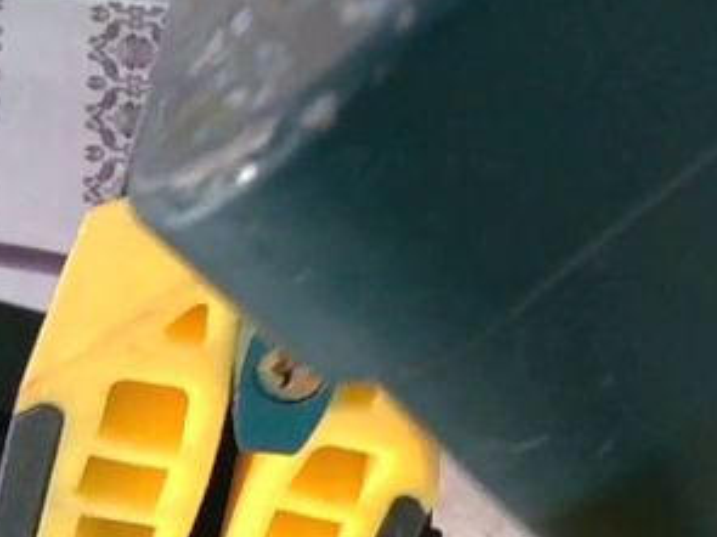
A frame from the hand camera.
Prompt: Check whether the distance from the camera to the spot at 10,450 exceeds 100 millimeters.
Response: yep

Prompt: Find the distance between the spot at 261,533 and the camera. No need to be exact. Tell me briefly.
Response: 135 millimeters or so.

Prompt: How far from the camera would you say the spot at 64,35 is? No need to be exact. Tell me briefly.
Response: 828 millimeters.

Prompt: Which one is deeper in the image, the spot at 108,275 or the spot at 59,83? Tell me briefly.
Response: The spot at 59,83 lies farther out.

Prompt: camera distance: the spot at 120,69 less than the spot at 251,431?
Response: nope

